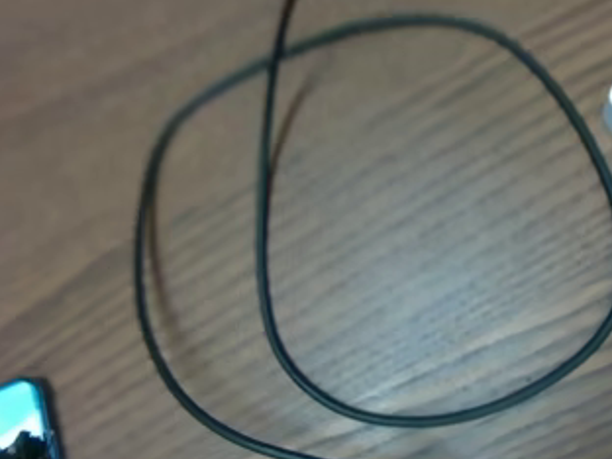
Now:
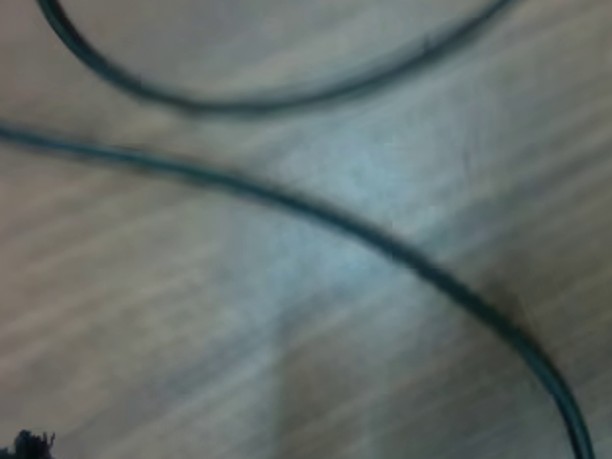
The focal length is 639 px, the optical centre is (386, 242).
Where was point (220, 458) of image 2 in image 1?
out of view
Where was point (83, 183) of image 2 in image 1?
out of view
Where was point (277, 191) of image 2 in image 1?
out of view
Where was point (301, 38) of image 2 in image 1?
[442, 373]
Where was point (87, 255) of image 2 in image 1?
out of view
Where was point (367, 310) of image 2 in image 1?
out of view
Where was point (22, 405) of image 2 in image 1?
out of view
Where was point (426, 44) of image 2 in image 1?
[527, 381]
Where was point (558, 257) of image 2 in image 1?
out of view
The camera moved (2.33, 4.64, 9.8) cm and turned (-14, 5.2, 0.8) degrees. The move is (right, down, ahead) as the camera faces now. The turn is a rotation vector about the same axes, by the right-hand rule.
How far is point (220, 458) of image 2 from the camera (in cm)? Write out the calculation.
Match in image 1: out of view, so can't triangulate
Depth ≈ 18.3 cm
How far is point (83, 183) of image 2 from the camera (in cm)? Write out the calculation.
Match in image 1: out of view, so can't triangulate
Depth ≈ 18.7 cm
